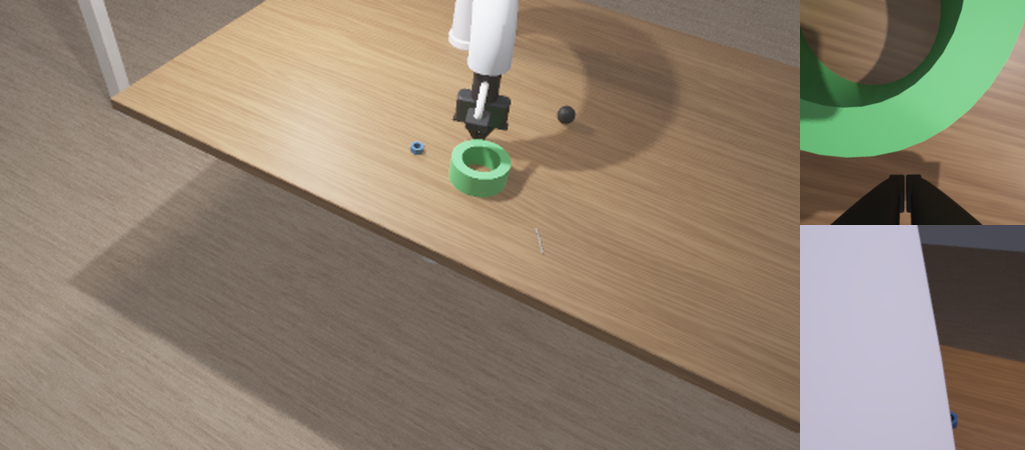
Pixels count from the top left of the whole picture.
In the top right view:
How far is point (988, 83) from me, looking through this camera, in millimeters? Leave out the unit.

62

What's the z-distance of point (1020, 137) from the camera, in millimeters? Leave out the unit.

121

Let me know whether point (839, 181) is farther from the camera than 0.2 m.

no

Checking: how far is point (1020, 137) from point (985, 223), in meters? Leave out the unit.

0.074

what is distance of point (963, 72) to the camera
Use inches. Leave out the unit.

2.4

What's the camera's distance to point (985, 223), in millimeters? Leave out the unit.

142

